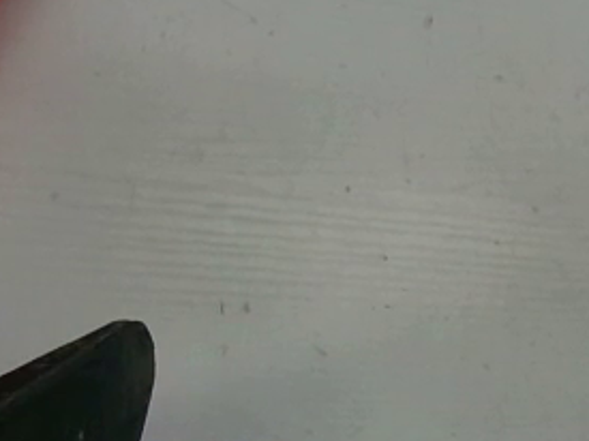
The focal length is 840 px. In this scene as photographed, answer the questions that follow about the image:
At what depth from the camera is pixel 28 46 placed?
282 millimetres

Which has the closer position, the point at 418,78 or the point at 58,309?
the point at 58,309

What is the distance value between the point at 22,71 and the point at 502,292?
181mm

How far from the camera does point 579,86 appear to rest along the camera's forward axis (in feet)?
1.063

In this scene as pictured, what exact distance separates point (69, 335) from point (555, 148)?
7.43 inches

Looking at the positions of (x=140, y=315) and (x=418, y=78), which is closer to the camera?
(x=140, y=315)

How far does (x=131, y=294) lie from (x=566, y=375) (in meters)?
0.164

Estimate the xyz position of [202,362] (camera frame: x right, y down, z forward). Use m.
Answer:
(-0.029, 0.047, 0.284)

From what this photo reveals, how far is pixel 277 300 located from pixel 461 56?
0.379 ft

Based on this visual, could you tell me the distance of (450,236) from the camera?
1.007 feet

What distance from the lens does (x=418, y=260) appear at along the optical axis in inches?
11.94

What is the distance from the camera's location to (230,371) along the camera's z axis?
28.6 centimetres

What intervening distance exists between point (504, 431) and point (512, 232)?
76mm

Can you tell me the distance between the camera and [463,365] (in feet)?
0.996

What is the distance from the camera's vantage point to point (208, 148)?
0.955ft

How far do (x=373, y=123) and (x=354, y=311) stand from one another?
6.8 cm

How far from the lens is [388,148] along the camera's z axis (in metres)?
0.304

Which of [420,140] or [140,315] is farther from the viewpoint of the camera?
[420,140]

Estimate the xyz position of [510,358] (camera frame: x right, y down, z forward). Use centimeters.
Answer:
(8.2, 5.2, 30.8)

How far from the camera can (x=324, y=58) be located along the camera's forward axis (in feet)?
0.992

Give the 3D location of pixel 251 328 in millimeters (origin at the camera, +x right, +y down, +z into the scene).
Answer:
(-14, 37, 289)
